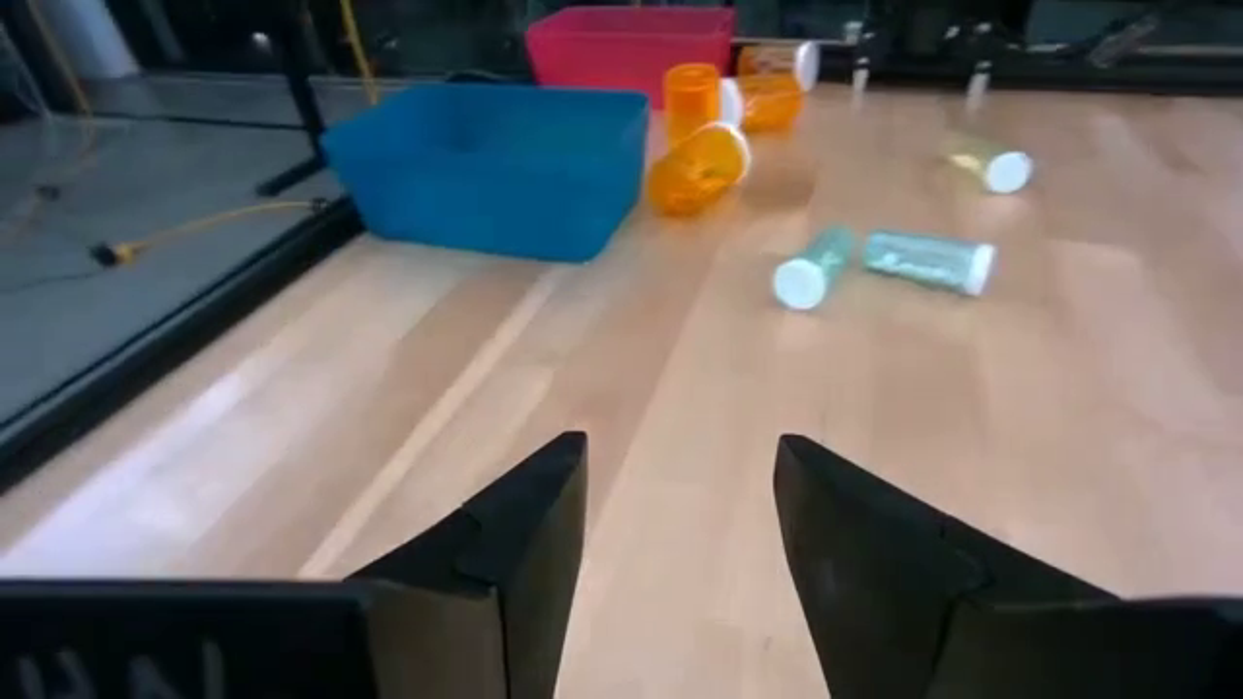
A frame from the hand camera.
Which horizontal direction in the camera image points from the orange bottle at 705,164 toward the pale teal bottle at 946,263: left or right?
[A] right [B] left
A
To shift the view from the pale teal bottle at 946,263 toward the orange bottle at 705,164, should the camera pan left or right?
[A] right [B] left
B
